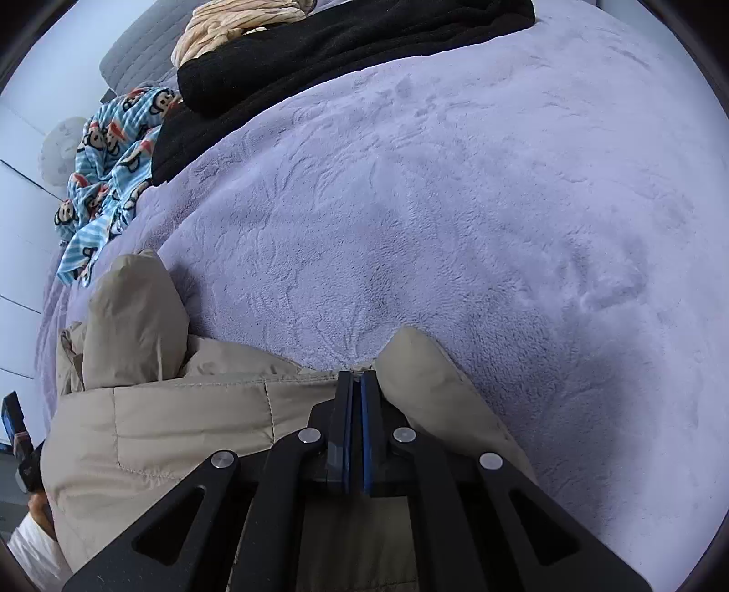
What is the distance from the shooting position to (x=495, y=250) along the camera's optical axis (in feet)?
0.320

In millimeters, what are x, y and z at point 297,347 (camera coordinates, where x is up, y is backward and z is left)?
(-16, -118, 25)

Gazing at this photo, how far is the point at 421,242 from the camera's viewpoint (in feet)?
0.360

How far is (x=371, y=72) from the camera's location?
0.168 metres

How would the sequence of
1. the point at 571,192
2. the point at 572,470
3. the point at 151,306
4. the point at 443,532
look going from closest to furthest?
the point at 443,532 → the point at 572,470 → the point at 571,192 → the point at 151,306

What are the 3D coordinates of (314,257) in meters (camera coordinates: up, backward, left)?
(0.024, -0.127, 0.019)

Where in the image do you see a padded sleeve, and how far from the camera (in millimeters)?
(132, 313), 109 millimeters

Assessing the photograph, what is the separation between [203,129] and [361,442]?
0.311 meters

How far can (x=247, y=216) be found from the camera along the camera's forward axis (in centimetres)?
15.7

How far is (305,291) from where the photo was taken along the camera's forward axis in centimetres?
12.4

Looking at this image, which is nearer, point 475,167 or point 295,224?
point 475,167

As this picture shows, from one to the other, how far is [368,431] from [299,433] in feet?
0.065

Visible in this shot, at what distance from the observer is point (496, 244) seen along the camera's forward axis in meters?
0.098

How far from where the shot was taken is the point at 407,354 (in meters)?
0.091

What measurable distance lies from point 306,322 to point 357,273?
1.19 inches

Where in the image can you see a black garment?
(318,54)

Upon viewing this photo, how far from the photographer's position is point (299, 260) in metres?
0.130

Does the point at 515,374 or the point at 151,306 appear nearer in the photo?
the point at 515,374

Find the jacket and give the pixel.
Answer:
(182, 424)

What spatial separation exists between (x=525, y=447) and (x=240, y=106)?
32.6cm
